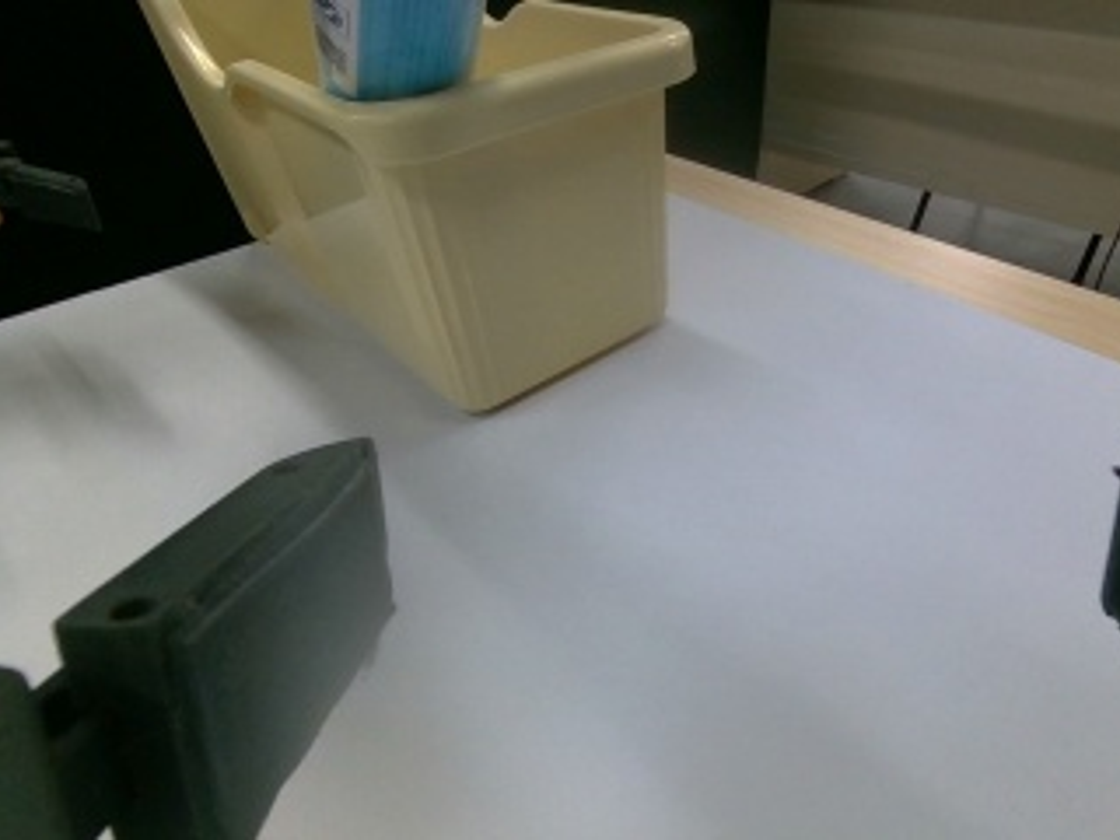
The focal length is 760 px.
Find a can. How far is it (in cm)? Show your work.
Pixel: (397, 43)
Endpoints: (320, 50), (474, 50)
Size in the image = 474 − 320 = 154 px
Physical size ≈ 5.4 cm
Distance from the camera = focal length × physical size / size in the image = 760 × 5.4 / 154 = 26.6 cm
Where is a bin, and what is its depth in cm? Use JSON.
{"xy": [481, 211], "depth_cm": 31.5}
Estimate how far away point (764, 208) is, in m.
0.604
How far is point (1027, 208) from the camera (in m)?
1.440
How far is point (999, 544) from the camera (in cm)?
29.4
